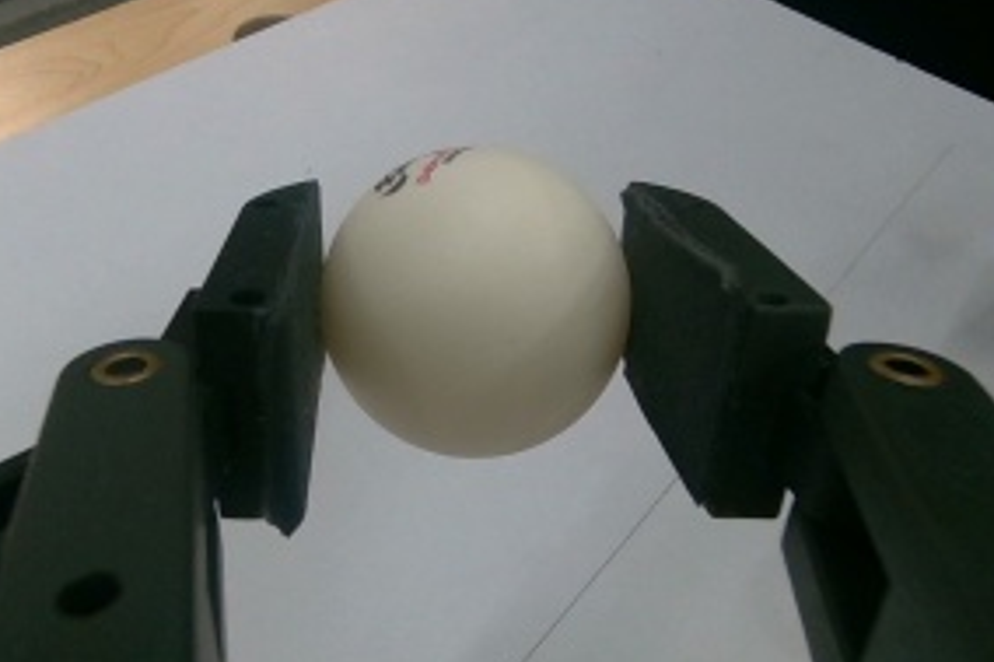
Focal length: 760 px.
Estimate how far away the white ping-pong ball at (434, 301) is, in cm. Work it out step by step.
Physical span: about 4.2 cm
Edge pixels: (323, 301), (628, 301)
Span in the image = 628 - 323 = 305 px
Depth = focal length * physical span / span in the image = 760 * 4.2 / 305 = 10.5 cm
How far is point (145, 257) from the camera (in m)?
0.298
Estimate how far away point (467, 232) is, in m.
0.099
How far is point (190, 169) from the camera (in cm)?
33.3
